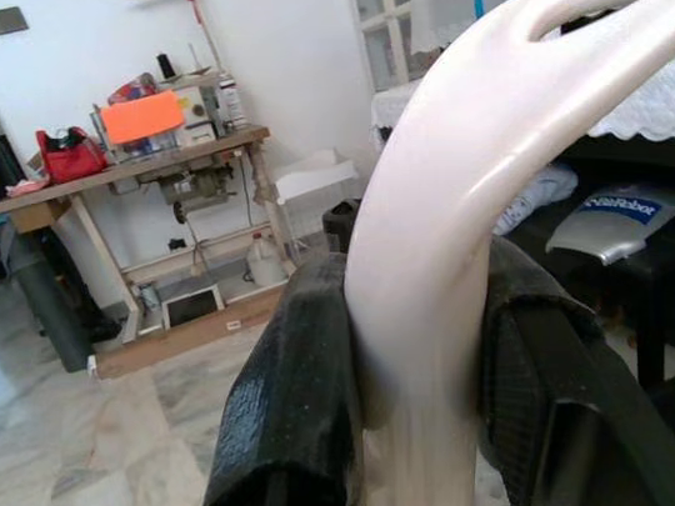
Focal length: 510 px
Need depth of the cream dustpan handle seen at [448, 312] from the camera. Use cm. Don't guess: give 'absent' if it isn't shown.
About 7 cm
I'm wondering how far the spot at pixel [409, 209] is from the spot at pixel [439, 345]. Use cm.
About 2 cm
